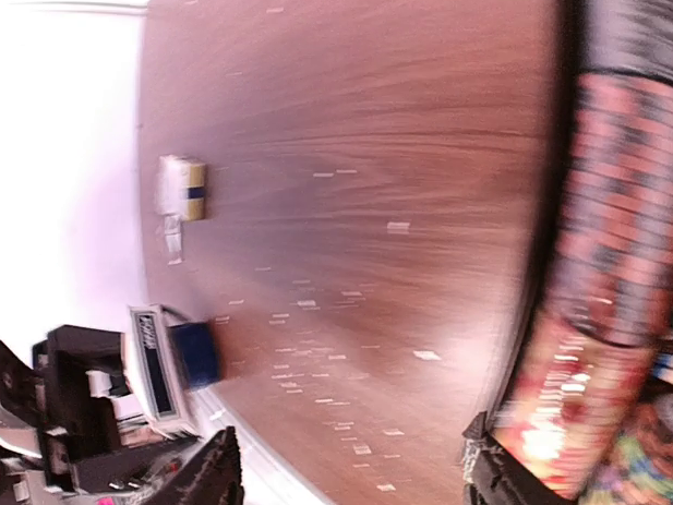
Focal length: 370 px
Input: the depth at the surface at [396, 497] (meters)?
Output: Depth: 0.216 meters.
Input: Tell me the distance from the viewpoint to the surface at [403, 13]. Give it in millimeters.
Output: Depth: 165 millimeters.
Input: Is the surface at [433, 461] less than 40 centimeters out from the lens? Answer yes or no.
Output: yes
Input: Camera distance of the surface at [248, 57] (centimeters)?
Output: Somewhere near 29.0 centimeters.
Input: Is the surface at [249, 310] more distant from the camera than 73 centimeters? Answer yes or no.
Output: no
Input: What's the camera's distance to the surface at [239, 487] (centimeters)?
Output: 8.9 centimeters, roughly.
